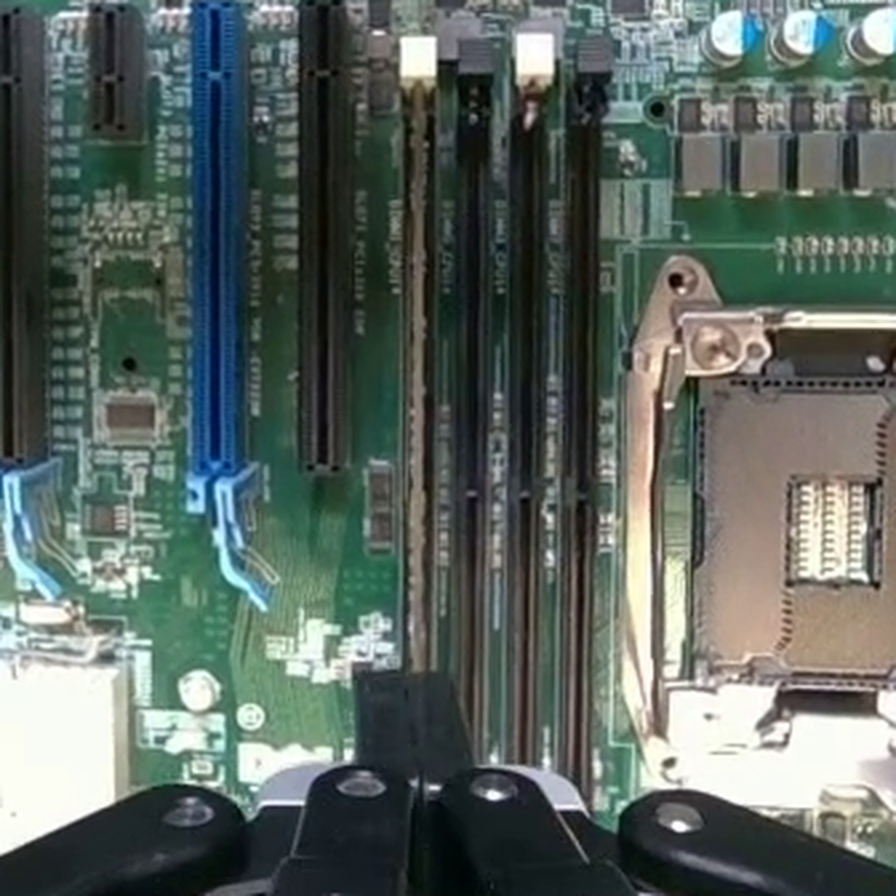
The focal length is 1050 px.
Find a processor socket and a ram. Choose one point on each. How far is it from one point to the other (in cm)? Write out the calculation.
Processor socket: pixel (836, 524), depth ≈ 19.8 cm
Ram: pixel (417, 350), depth ≈ 20.3 cm
Offset in the image plane ≈ 8.6 cm
Depth offset = 20.3 - 19.8 = 0.5 cm
Total distance = √(offset in the image plane² + depth offset²) = √(8.6² + 0.5²) = 8.6 cm
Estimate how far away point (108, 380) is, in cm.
21.3
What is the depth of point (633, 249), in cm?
20.1
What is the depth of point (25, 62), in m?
0.206
